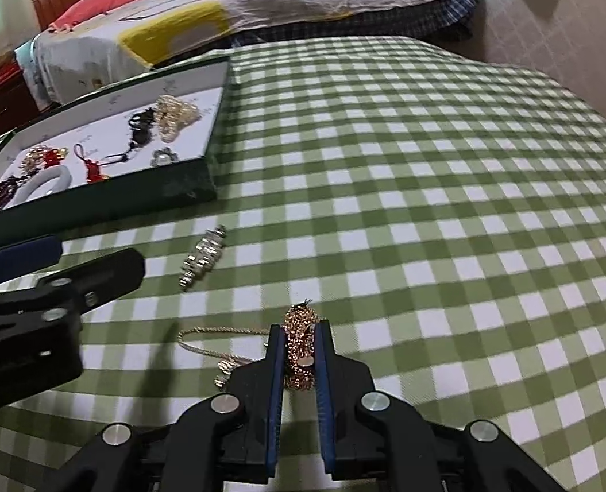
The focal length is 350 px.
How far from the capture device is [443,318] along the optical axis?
0.503 feet

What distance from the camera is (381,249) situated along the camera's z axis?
18.5cm

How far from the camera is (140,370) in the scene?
0.151 meters

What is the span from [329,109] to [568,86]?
147.5 cm

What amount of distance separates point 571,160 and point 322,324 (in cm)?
26.3

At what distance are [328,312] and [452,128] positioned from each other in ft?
0.648

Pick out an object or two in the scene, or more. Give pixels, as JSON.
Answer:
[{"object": "gold necklace", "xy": [299, 343]}]

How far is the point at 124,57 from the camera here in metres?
0.493

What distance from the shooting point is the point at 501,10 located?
1.086 metres

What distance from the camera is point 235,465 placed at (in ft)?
0.198

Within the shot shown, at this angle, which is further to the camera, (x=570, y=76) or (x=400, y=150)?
(x=570, y=76)

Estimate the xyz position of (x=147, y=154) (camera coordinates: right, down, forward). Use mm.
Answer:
(-136, -81, 282)

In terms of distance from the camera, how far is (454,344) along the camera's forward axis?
144mm

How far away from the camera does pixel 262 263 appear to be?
188 mm

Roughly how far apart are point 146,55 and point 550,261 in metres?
0.648

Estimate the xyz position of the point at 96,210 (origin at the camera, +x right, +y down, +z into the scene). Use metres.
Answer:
(-0.147, -0.025, 0.219)

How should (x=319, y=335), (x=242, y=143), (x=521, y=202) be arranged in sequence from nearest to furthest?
(x=319, y=335), (x=521, y=202), (x=242, y=143)

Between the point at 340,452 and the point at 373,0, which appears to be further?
the point at 373,0
